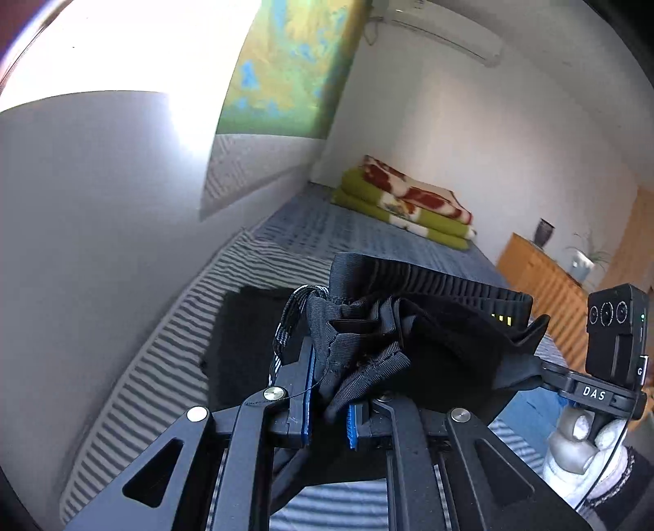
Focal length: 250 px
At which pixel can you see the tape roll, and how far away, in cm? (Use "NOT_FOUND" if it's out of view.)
NOT_FOUND

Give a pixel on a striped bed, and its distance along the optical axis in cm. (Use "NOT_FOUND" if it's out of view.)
<286, 262>, 82.0 centimetres

